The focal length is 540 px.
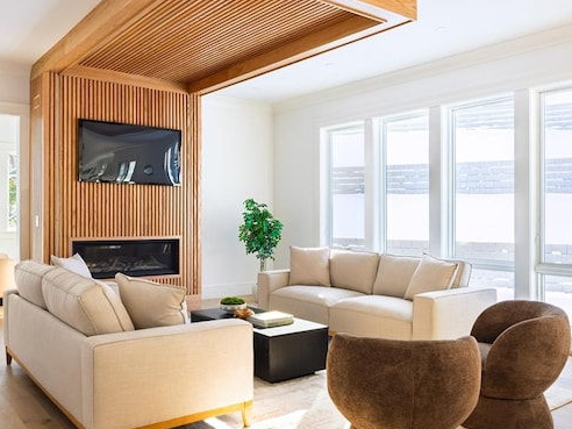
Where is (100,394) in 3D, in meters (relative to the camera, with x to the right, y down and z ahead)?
(-0.86, 0.84, 2.47)

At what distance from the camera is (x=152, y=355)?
2600 mm

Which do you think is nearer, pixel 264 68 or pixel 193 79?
pixel 264 68

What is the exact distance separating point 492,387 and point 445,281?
1.67 meters

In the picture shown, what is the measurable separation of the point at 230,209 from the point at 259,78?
2.05 metres

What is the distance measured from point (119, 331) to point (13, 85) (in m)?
4.59

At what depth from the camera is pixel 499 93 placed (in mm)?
5355

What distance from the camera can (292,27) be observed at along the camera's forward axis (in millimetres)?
4595

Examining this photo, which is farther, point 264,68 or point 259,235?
point 259,235

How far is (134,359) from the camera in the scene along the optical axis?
2552 millimetres

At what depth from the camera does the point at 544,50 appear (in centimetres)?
500

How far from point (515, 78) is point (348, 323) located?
2859 millimetres

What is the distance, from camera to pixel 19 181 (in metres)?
6.14

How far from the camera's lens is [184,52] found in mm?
5323

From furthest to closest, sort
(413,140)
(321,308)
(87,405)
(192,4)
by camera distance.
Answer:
(413,140)
(321,308)
(192,4)
(87,405)

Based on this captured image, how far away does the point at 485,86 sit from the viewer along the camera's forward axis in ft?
17.9

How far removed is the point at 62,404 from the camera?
2879mm

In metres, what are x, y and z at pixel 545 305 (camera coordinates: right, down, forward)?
(1.54, 0.54, 3.17)

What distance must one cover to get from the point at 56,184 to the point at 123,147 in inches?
33.2

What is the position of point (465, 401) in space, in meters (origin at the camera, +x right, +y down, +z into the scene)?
(0.77, 0.80, 2.28)

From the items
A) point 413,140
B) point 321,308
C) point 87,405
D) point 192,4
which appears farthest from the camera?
point 413,140

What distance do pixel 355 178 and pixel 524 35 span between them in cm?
283

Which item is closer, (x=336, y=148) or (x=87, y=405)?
(x=87, y=405)
